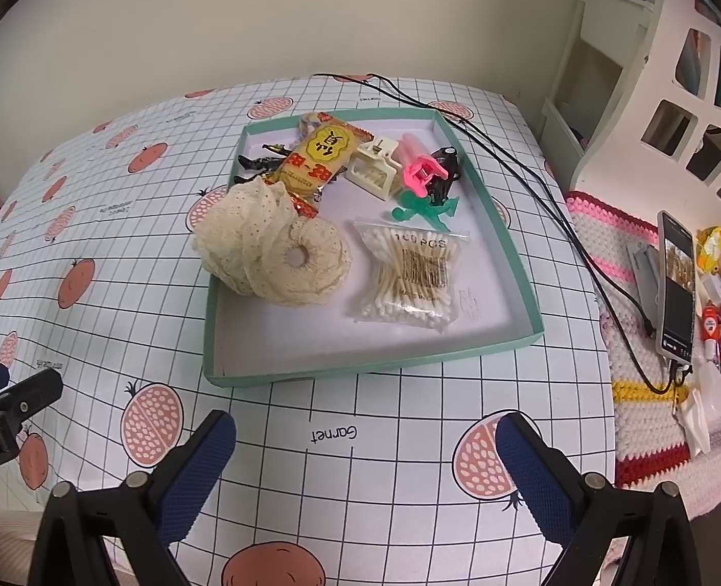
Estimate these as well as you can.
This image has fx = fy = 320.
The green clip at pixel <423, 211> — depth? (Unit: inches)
10.6 inches
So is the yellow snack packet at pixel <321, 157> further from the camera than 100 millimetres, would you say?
yes
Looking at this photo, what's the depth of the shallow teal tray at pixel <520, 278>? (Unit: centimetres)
21.9 centimetres
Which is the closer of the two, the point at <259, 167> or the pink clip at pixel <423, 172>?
the pink clip at pixel <423, 172>
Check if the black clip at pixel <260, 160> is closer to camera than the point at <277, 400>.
no
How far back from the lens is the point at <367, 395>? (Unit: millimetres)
202 millimetres
